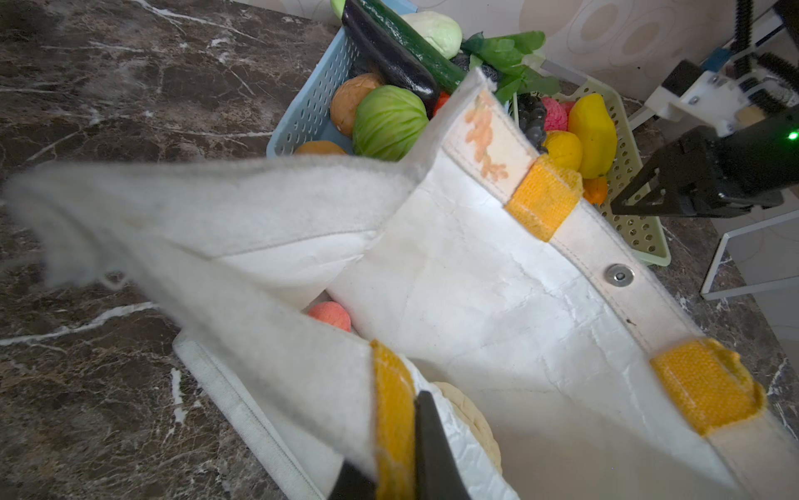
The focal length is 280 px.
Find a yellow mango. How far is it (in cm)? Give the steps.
Pixel: (592, 126)
Edge pixels: (584, 97), (603, 174)
Size in pixels = √((603 − 584)² + (174 − 97)²) = 79 px
True size ≈ 11.2 cm
Distance from the camera = focal length × true size ÷ size in pixels = 280 × 11.2 ÷ 79 = 39.7 cm
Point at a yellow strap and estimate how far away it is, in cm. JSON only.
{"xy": [395, 452], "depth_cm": 6.7}
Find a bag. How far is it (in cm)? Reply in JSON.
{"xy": [487, 308], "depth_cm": 22.8}
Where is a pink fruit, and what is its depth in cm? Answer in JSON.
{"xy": [556, 122], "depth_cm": 40.9}
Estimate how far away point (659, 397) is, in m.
0.176
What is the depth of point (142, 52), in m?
0.319
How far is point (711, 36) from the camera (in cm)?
55.2
